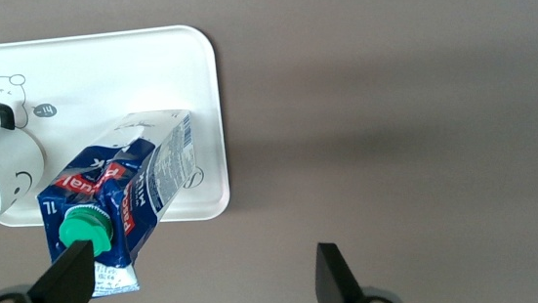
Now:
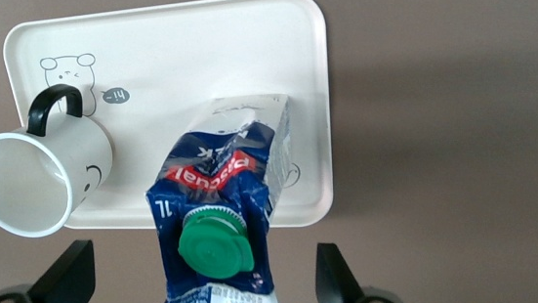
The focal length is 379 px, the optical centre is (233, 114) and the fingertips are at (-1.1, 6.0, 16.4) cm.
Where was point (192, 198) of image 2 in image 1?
[71, 200]
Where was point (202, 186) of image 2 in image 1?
[85, 190]
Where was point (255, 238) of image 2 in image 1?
[115, 228]
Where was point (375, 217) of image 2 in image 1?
[268, 210]
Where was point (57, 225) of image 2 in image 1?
out of view
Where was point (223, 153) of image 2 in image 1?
[107, 164]
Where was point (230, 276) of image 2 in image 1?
[97, 255]
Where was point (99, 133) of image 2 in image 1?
[30, 143]
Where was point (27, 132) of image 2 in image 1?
out of view
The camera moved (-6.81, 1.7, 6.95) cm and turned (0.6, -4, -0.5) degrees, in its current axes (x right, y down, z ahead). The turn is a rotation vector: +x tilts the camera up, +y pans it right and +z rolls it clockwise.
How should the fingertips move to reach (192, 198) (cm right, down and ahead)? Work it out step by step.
Same point in image 1: (71, 200)
Lens distortion: small
Corrected for the turn = (71, 200) rotated by (-0.6, 4, 0.5) degrees = (100, 201)
Parallax in x = 100 - 192 = -92 px
Pixels from centre = 100 - 233 = -133 px
Depth = (focal length * move right - pixels from centre * move ahead) / parallax = (379 * (-6.81) - (-133) * 6.95) / (-92) = (-2580.99 - (-924.35)) / (-92) = -1656.64 / (-92) = 18.0 cm
Right of the camera = (x - centre x) * depth / focal length = (192 - 233) * 18.0 / 379 = -1.9 cm
Down from the camera = (y - centre y) * depth / focal length = (198 - 114) * 18.0 / 379 = 4.0 cm
From the fingertips = (right, down, depth) - fingertips = (-1.9, 4.0, 18.0) - (-1.1, 6.0, 16.4) = (-0.8, -2.0, 1.6) cm
Between the fingers? no
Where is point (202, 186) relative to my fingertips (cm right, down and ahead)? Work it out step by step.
Same point in image 1: (85, 190)
Lens distortion: small
Corrected for the turn = (85, 190) rotated by (-0.6, 4, 0.5) degrees = (114, 191)
Parallax in x = 114 - 202 = -88 px
Pixels from centre = 114 - 233 = -119 px
Depth = (focal length * move right - pixels from centre * move ahead) / parallax = (379 * (-6.81) - (-119) * 6.95) / (-88) = (-2580.99 - (-827.05)) / (-88) = -1753.94 / (-88) = 19.9 cm
Right of the camera = (x - centre x) * depth / focal length = (202 - 233) * 19.9 / 379 = -1.6 cm
Down from the camera = (y - centre y) * depth / focal length = (186 - 114) * 19.9 / 379 = 3.8 cm
From the fingertips = (right, down, depth) - fingertips = (-1.6, 3.8, 19.9) - (-1.1, 6.0, 16.4) = (-0.5, -2.2, 3.5) cm
Between the fingers? no
